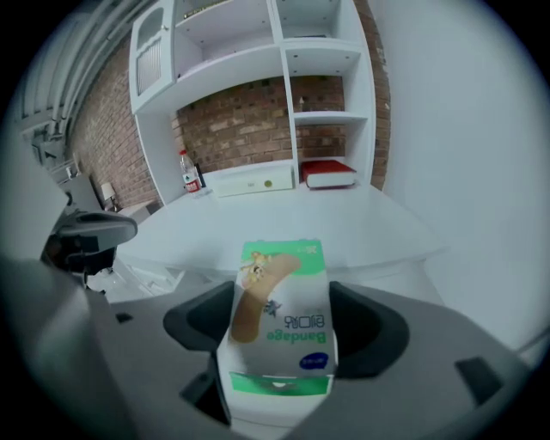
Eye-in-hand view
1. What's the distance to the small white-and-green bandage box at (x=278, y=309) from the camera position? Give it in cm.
About 7.6 cm
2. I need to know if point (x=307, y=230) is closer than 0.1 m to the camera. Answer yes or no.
No
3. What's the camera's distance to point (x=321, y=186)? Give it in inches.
About 16.9 in
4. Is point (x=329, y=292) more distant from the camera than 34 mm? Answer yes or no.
Yes
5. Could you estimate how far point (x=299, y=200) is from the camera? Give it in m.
About 0.394 m
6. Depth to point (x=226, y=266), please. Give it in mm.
About 216 mm
